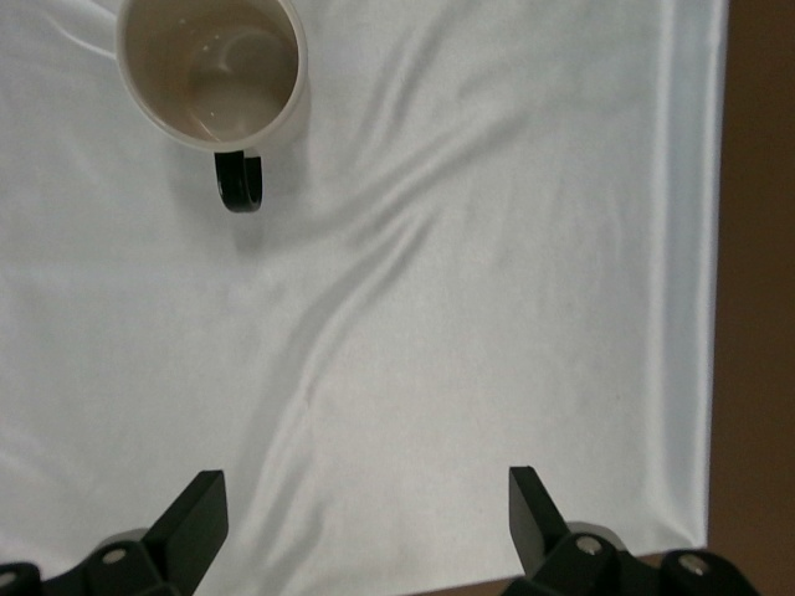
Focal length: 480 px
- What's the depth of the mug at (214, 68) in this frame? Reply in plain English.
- It's roughly 31.1 cm from the lens.
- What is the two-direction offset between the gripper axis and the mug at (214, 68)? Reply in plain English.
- The sideways and vertical offset from the gripper's axis to the mug at (214, 68) is 10.9 cm left and 19.2 cm up.
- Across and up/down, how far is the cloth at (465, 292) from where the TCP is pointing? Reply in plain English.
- Approximately 6.2 cm right and 4.2 cm up.
